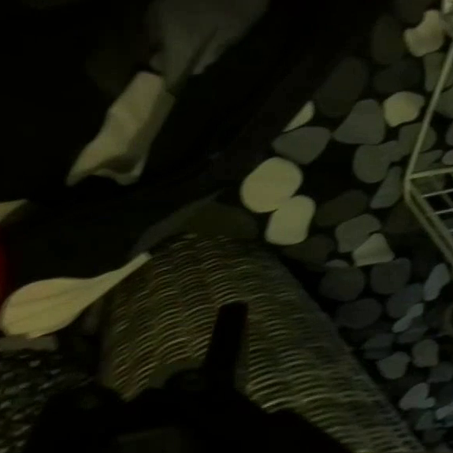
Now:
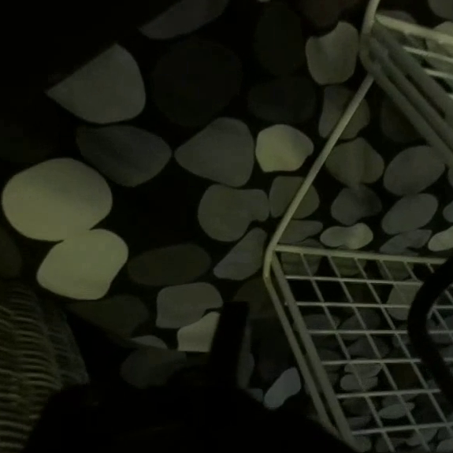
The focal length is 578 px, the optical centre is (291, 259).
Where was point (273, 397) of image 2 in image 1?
[431, 287]
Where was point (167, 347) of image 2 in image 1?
[348, 265]
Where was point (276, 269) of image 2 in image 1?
[414, 192]
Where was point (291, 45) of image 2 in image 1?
[396, 40]
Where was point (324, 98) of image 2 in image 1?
[424, 65]
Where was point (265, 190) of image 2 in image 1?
[396, 139]
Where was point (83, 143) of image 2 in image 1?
[278, 145]
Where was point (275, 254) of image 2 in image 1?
[411, 181]
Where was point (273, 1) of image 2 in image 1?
[378, 19]
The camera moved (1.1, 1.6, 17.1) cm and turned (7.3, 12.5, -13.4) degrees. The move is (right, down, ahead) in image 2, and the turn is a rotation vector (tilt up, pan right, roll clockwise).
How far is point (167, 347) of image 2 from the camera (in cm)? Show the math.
Same point in image 1: (348, 265)
Lens distortion: small
Corrected for the turn = (348, 265) rotated by (-7.3, -12.5, 13.4) degrees = (211, 337)
Shift in x = 211 − 167 = 44 px
Pixels from centre = 211 − 291 = -80 px
Depth = (focal length × move right − pixels from centre × move ahead) / shift = (578 × 1.1 − (-80) × 17.1) / 44 = (635.8 − (-1368)) / 44 = 2003.8 / 44 = 45.5 cm
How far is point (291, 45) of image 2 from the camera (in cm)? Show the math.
Same point in image 1: (396, 40)
Lens distortion: small
Corrected for the turn = (396, 40) rotated by (-7.3, -12.5, 13.4) degrees = (305, 138)
Shift in y = 138 − 45 = 93 px
Pixels from centre = 138 − 259 = -121 px
Depth = (focal length × move down − pixels from centre × move ahead) / shift = (578 × 1.6 − (-121) × 17.1) / 93 = (924.8 − (-2069.1)) / 93 = 2993.9 / 93 = 32.2 cm
